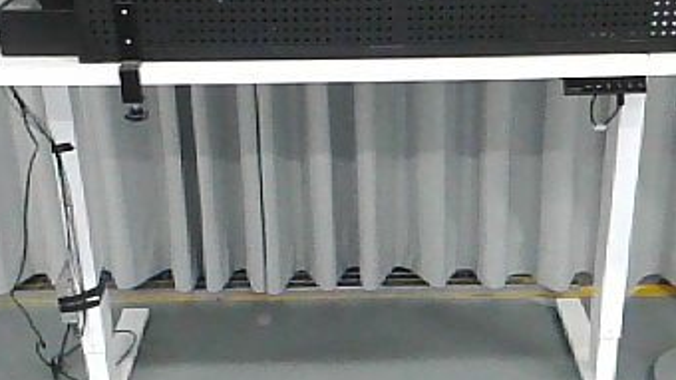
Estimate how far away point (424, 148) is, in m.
2.308
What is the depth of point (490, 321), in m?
2.404
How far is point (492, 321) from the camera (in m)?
2.406
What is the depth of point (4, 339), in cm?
231.5
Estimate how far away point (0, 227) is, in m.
2.372
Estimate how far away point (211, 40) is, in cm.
149.3
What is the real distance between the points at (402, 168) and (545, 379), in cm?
60.1
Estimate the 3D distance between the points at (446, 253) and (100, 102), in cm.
89.3
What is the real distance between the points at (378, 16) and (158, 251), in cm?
115.5
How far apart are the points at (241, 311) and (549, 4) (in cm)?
124.8
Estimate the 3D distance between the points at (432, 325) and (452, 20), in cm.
104.9
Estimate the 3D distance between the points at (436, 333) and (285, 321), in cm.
36.4
